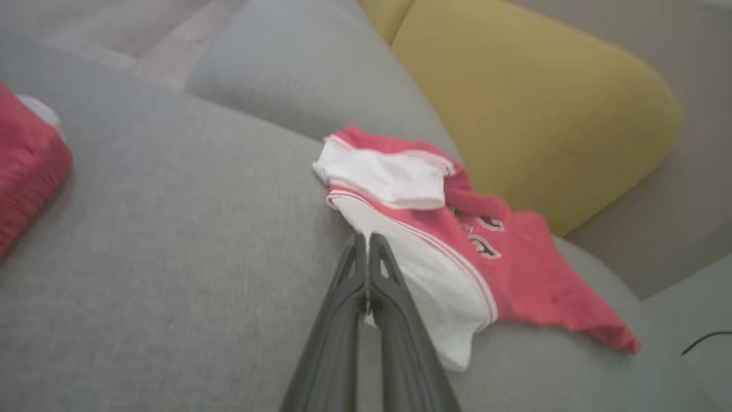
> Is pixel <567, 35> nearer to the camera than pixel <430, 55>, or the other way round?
pixel <567, 35>
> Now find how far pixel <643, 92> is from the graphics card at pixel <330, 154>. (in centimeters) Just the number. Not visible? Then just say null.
null
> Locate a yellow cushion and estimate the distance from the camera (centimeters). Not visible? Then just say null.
<532, 114>, 56.6 centimetres
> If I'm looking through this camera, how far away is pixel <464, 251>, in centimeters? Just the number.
22.9
